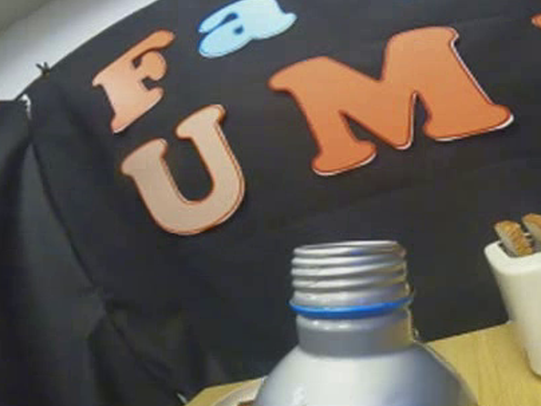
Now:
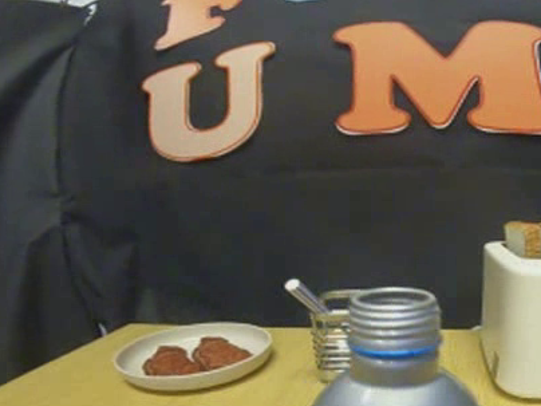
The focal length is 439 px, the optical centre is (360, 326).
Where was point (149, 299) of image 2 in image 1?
[214, 363]
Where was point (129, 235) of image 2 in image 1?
[171, 312]
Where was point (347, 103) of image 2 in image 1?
[313, 147]
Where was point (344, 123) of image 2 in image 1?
[320, 166]
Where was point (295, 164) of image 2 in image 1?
[294, 213]
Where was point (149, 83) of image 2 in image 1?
[126, 167]
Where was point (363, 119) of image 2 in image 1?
[334, 158]
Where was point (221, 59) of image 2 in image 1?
[181, 130]
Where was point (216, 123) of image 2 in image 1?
[206, 193]
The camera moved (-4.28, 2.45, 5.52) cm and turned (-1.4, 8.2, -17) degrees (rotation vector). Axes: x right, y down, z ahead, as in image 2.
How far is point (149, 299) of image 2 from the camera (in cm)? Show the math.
In image 1: (214, 363)
Lens distortion: too large to triangulate
Depth by eye: about 104.5 cm
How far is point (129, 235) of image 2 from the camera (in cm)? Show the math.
In image 1: (171, 312)
Lens distortion: too large to triangulate
Depth by eye: about 99.9 cm
